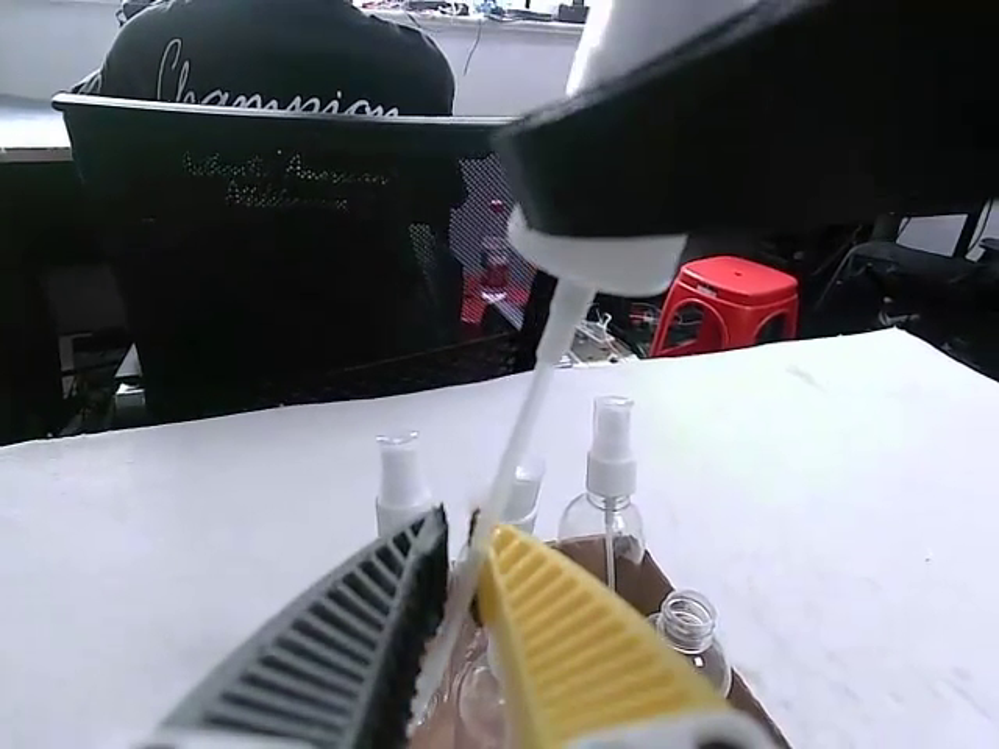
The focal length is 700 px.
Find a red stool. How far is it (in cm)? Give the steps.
Position in the image: (725, 305)
Opposite edges: (662, 306), (798, 306)
Apparent size = 798 - 662 = 136 px
Physical size ~ 33.1 cm
Depth = focal length * physical size / apparent size = 700 * 33.1 / 136 = 170.4 cm
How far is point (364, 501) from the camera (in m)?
0.469
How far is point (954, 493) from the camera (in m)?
0.521
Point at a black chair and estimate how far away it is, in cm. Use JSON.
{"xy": [267, 250], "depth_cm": 63.5}
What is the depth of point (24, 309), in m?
1.661
